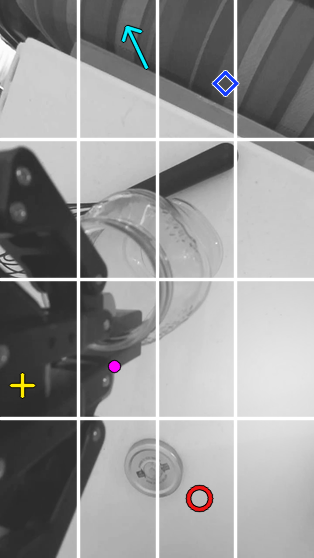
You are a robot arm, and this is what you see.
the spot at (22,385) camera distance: 8.6 centimetres
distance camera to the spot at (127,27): 34.0 centimetres
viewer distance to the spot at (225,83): 33.4 centimetres
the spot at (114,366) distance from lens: 13.8 centimetres
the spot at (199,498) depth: 35.8 centimetres
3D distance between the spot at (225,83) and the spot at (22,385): 35.8 centimetres
